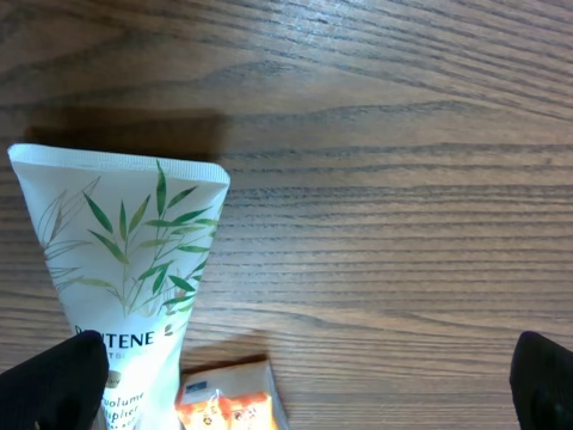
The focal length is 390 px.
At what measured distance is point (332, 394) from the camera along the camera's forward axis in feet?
0.827

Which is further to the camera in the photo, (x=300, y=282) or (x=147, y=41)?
(x=300, y=282)

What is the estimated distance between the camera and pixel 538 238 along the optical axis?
20.7cm

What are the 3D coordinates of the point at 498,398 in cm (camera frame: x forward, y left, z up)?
(28.0, -15.8, -13.6)

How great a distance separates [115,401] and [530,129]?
0.215 m

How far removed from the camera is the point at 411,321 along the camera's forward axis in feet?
0.744

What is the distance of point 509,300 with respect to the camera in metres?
0.229

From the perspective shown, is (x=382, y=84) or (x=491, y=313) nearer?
(x=382, y=84)

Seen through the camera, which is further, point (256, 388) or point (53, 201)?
point (256, 388)

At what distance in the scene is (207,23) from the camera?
0.454 feet

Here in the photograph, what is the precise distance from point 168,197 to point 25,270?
0.289ft

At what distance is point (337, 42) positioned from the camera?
14.6 cm

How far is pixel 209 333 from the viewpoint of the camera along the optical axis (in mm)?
212

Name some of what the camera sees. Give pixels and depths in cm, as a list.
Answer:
- tube (123, 252): 14.4 cm

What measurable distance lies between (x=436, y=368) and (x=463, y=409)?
0.061 m

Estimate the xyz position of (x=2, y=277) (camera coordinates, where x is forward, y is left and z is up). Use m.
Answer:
(0.180, 0.128, -0.028)

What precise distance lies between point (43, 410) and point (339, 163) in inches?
5.27

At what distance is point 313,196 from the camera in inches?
7.00
